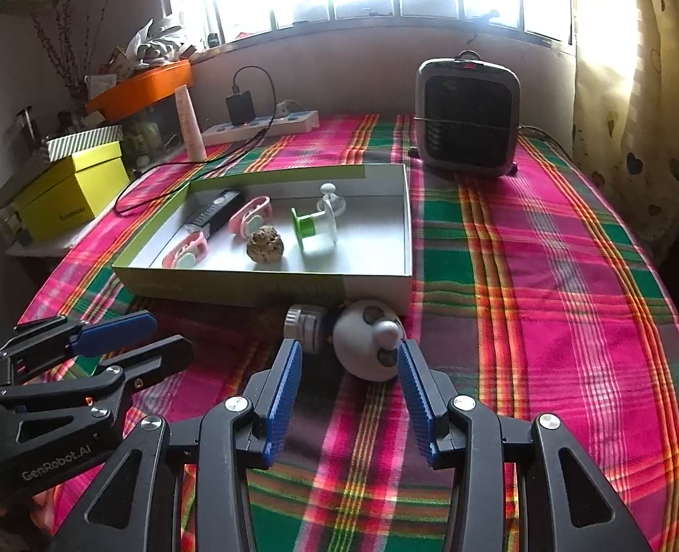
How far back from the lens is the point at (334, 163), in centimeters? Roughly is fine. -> 35 centimeters
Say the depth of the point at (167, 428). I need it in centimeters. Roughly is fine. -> 7 centimeters
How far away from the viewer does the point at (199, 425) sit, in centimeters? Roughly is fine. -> 7 centimeters
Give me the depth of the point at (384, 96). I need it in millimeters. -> 538 millimeters
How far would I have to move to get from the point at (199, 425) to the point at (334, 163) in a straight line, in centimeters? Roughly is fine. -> 34 centimeters
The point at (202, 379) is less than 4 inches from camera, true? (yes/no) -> No
